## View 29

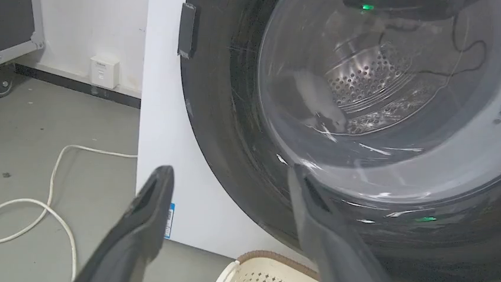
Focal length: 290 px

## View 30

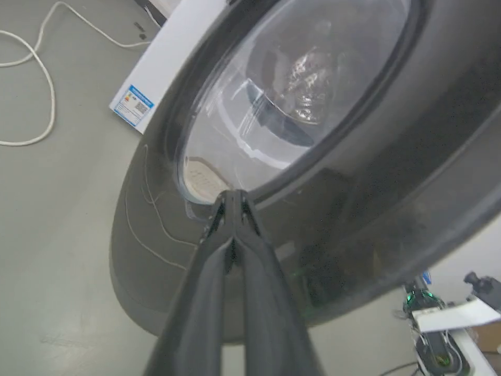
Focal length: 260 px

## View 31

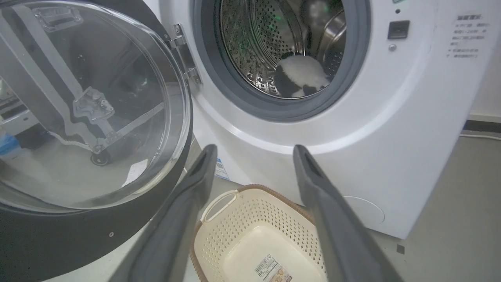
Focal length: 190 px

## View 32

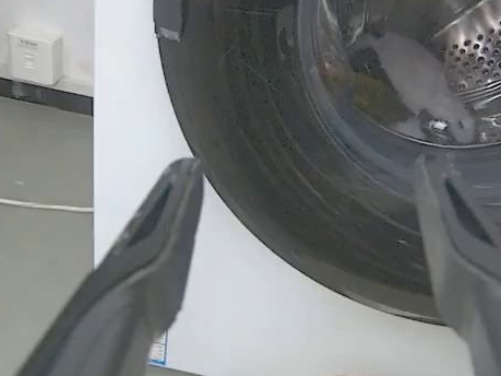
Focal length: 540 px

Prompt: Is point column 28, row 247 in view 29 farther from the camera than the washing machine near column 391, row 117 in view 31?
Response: Yep.

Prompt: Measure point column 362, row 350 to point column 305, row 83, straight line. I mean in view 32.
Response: About 30.3 centimeters.

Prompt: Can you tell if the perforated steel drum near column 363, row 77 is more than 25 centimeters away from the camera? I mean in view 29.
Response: Yep.

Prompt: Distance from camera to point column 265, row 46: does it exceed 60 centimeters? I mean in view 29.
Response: Nope.

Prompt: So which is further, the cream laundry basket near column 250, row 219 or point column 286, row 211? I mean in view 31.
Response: The cream laundry basket near column 250, row 219.

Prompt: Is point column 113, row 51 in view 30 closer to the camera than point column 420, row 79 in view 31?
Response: Nope.

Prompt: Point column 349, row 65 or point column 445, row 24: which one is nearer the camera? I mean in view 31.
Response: Point column 445, row 24.

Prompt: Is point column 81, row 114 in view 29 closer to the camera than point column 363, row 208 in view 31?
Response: Nope.

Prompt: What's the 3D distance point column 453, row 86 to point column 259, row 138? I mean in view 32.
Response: About 17.2 centimeters.

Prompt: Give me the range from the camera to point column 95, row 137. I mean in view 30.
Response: About 60.5 centimeters.

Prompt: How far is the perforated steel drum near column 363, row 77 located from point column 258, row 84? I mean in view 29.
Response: About 15.2 centimeters.

